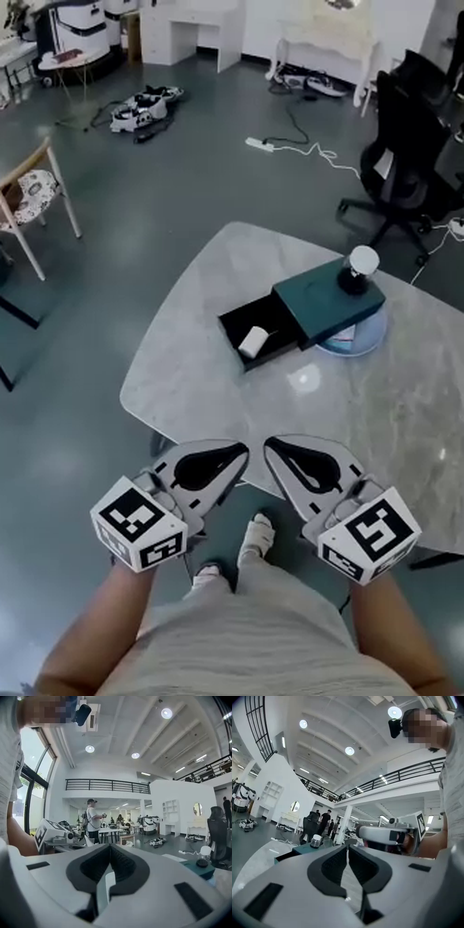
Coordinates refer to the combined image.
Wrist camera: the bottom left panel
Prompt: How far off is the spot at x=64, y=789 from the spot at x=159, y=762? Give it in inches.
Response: They're about 315.3 inches apart.

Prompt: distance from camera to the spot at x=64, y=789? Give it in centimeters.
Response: Somewhere near 345.3 centimeters.

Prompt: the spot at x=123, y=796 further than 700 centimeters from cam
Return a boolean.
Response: False

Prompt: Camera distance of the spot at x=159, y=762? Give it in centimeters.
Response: Estimated at 487.3 centimeters.

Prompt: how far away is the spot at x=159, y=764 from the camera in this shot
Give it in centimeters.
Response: It's 514.0 centimeters away.

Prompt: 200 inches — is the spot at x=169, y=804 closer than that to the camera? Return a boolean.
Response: True

